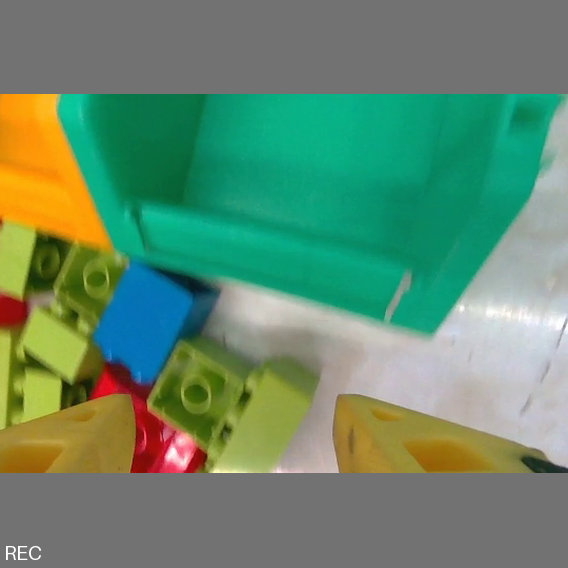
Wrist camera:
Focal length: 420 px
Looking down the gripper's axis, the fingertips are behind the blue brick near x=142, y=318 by 2.7 inches.
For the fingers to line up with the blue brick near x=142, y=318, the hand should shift 1.4 inches left.
